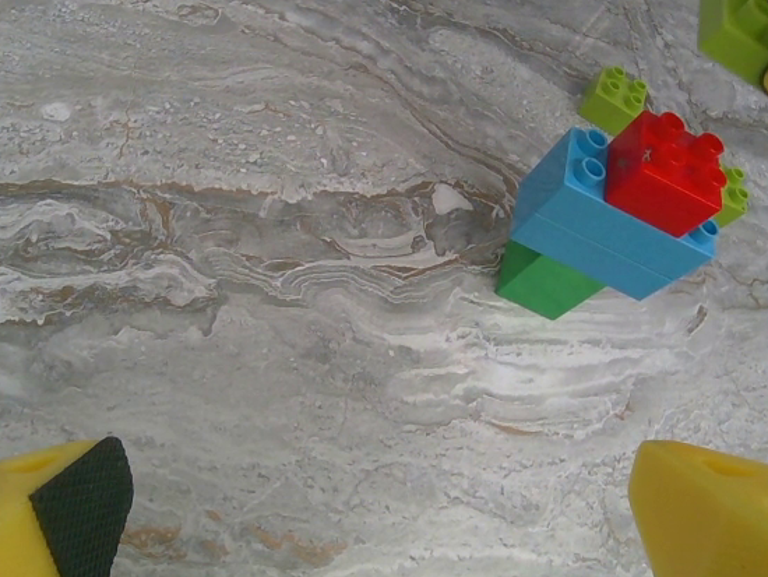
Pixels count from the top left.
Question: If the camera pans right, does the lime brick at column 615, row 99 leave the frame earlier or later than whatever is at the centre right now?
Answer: later

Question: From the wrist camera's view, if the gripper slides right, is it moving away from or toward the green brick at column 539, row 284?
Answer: toward

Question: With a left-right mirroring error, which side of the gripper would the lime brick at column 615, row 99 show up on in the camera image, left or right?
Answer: left

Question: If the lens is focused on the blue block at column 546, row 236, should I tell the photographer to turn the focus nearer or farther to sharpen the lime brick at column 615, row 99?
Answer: farther

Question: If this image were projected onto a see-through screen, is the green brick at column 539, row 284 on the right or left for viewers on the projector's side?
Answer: right

